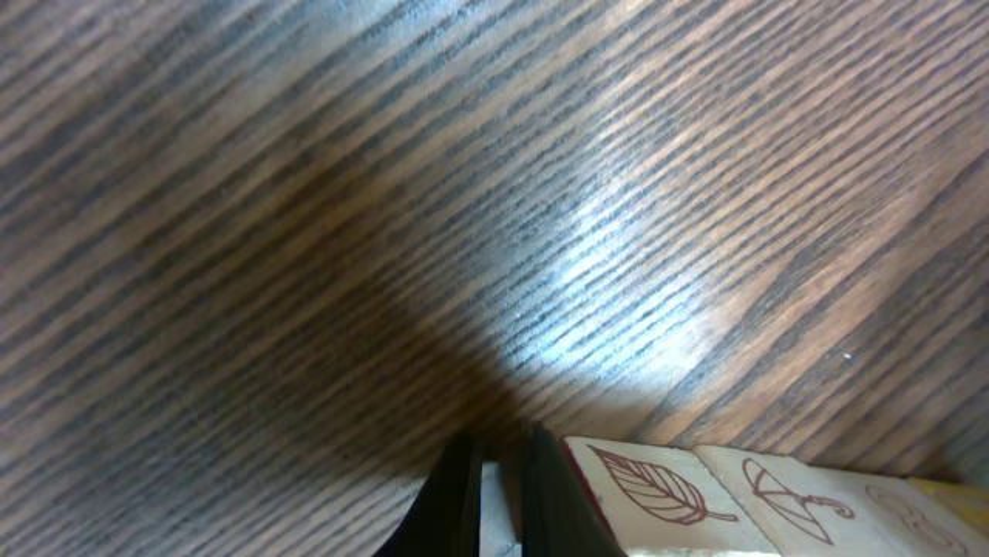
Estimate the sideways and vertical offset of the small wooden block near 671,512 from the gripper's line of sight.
3.1cm right and 0.0cm down
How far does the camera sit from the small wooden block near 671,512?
8.4cm
